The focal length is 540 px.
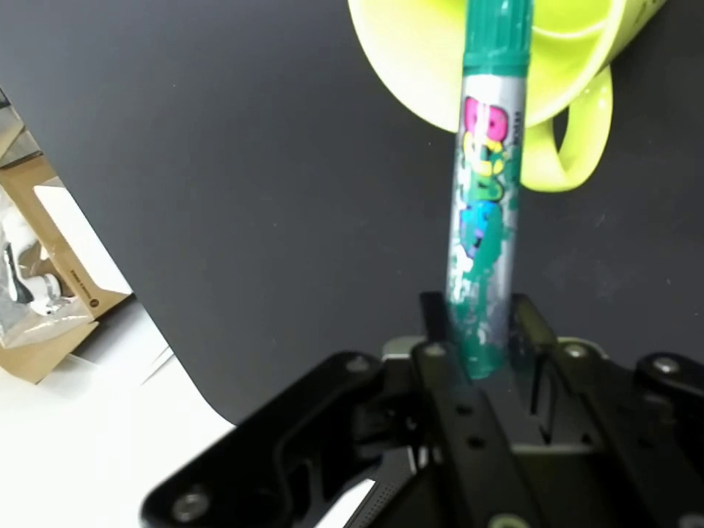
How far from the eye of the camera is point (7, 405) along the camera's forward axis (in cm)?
214.6

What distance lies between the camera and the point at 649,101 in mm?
227

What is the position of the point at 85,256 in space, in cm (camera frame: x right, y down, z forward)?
(-83.2, -2.4, 173.4)

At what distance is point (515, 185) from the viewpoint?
0.15m

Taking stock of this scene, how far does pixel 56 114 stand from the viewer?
1.947ft

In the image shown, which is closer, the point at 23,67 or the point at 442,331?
the point at 442,331

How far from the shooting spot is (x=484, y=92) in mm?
141

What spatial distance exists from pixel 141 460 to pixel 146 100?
4.578 ft

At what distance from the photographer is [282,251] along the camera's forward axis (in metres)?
0.47

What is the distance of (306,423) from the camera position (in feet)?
0.33

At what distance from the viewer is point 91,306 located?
2.06m

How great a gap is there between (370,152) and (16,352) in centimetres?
248.6

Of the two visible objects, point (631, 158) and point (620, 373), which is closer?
point (620, 373)

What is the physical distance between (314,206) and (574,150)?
0.23 meters

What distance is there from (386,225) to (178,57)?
203mm

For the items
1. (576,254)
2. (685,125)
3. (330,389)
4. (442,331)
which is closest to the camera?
(330,389)

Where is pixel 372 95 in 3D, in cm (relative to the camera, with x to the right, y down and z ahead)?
(1.2, -9.9, 31.6)

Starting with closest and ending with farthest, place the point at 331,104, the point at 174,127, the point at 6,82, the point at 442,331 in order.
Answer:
1. the point at 442,331
2. the point at 331,104
3. the point at 174,127
4. the point at 6,82

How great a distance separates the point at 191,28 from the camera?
1.256ft

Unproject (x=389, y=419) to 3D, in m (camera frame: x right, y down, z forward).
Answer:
(0.008, 0.035, 0.121)

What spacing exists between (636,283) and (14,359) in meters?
2.57

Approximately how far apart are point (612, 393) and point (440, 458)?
3.9 cm

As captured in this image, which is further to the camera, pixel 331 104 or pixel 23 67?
pixel 23 67
